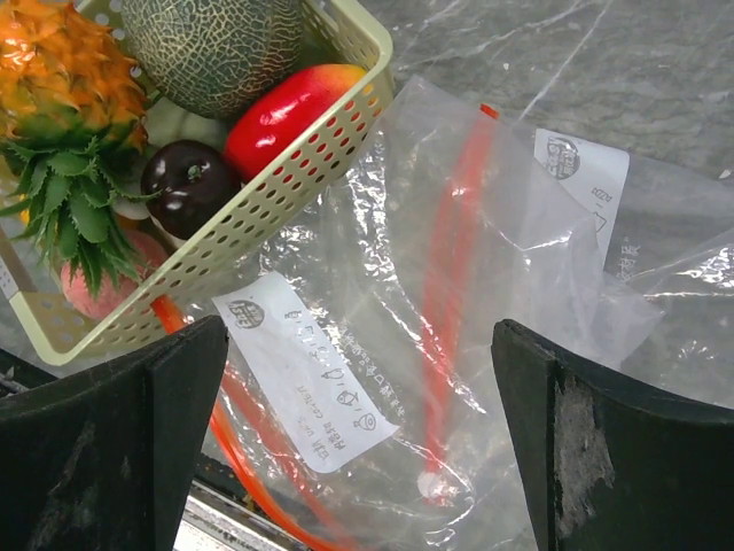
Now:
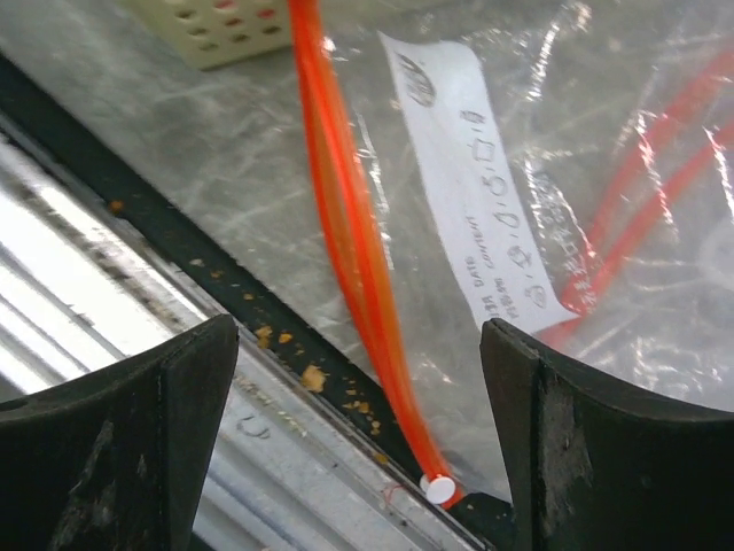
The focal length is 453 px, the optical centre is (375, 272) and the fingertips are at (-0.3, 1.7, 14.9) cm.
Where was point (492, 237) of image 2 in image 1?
[320, 393]
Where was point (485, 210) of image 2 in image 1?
[313, 376]
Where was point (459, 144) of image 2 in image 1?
[287, 338]
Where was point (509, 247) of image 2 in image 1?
[338, 394]
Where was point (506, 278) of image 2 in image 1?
[335, 420]
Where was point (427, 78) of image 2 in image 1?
[256, 305]
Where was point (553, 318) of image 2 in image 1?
[383, 435]
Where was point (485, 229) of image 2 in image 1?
[314, 390]
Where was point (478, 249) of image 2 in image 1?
[309, 408]
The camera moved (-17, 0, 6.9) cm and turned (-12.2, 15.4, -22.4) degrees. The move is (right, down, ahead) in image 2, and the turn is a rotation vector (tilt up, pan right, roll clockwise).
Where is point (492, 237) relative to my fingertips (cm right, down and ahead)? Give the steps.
Match in image 1: (320, 393)
Lens distortion: small
Corrected for the turn = (320, 393) rotated by (12.2, -15.4, 22.4) degrees = (169, 245)
Parallax in x = 169 − 492 = -323 px
Pixels from centre = 169 − 375 = -206 px
Depth = (focal length × move right − pixels from centre × move ahead) / parallax = (453 × (-17) − (-206) × 6.9) / (-323) = (-7701 − (-1421.4)) / (-323) = -6279.6 / (-323) = 19.4 cm
Right of the camera = (x − centre x) × depth / focal length = (492 − 375) × 19.4 / 453 = 5.0 cm
Down from the camera = (y − centre y) × depth / focal length = (237 − 272) × 19.4 / 453 = -1.5 cm
From the fingertips = (right, down, depth) − fingertips = (5.0, -1.5, 19.4) − (-0.3, 1.7, 14.9) = (5.3, -3.2, 4.5) cm
Between the fingers? no
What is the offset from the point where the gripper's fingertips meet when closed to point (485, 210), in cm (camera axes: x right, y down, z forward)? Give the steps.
Match in image 1: (313, 376)
Lens distortion: small
Corrected for the turn = (313, 376) rotated by (12.2, -15.4, 22.4) degrees = (167, 226)
Parallax in x = 167 − 485 = -318 px
Pixels from centre = 167 − 375 = -208 px
Depth = (focal length × move right − pixels from centre × move ahead) / parallax = (453 × (-17) − (-208) × 6.9) / (-318) = (-7701 − (-1435.2)) / (-318) = -6265.8 / (-318) = 19.7 cm
Right of the camera = (x − centre x) × depth / focal length = (485 − 375) × 19.7 / 453 = 4.8 cm
Down from the camera = (y − centre y) × depth / focal length = (210 − 272) × 19.7 / 453 = -2.7 cm
From the fingertips = (right, down, depth) − fingertips = (4.8, -2.7, 19.7) − (-0.3, 1.7, 14.9) = (5.1, -4.4, 4.8) cm
Between the fingers? no
